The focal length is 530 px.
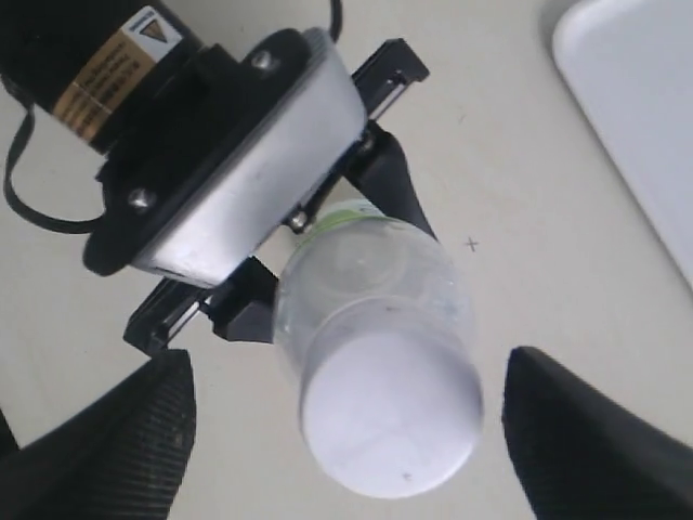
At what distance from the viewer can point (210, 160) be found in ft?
0.429

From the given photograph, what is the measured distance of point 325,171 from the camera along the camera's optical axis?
14.1cm

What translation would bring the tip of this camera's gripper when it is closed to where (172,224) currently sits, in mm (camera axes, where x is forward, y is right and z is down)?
(12, -44, -37)

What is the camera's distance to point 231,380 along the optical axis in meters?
0.347

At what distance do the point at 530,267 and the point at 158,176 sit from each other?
0.268 metres

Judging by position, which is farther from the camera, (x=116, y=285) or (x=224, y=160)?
(x=116, y=285)

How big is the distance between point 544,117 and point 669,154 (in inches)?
3.25

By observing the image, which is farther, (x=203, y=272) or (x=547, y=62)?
(x=547, y=62)

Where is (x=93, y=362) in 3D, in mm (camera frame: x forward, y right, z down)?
(351, -164, 80)

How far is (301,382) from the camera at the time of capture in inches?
4.81

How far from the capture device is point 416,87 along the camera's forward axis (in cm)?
35.1

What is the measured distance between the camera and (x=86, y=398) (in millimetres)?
350

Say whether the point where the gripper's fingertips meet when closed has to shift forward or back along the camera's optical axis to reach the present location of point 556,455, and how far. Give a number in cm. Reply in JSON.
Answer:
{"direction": "back", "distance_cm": 2.5}

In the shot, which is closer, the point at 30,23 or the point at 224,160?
the point at 224,160

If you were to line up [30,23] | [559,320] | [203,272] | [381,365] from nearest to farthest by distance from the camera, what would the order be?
[381,365] < [203,272] < [30,23] < [559,320]

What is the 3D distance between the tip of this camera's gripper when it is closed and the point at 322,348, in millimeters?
11

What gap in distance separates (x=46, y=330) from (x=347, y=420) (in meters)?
0.307

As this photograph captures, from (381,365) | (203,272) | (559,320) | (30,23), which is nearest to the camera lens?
(381,365)

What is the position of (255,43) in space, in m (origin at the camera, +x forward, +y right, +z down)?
(0.354, -0.060, -0.129)

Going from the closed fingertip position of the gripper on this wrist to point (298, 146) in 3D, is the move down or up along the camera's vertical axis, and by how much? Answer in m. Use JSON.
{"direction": "up", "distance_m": 0.057}

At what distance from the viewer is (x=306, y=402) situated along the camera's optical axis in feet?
0.390

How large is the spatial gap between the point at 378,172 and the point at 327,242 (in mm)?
45

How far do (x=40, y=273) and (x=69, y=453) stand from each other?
0.320m

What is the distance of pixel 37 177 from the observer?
0.355m

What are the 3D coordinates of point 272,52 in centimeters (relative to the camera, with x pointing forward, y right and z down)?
(13.5, -1.8, -4.7)

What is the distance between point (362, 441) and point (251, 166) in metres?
0.069

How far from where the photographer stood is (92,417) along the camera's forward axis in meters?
0.087
